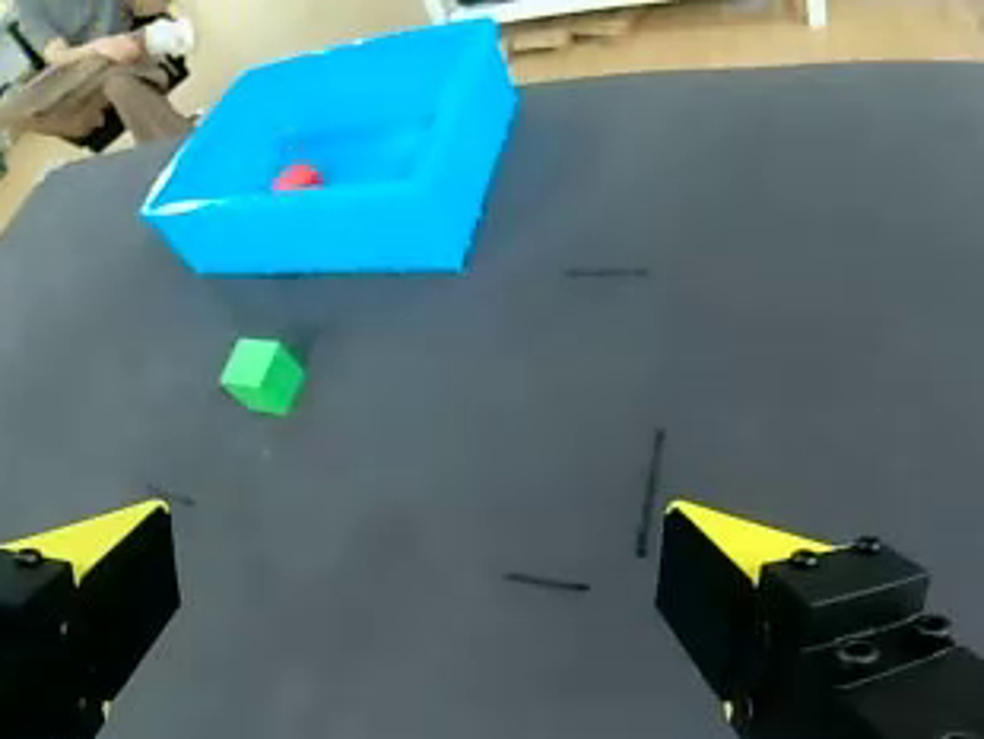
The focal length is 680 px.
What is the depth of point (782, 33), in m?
1.549
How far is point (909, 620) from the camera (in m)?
0.062
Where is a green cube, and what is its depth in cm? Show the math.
Location: (261, 375)
Edges: (228, 356), (299, 392)
Size in the image = √((299 − 228)² + (392 − 356)²) = 80 px
Real size ≈ 4.5 cm
Distance = focal length × real size / size in the image = 680 × 4.5 / 80 = 38.2 cm
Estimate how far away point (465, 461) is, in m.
0.306
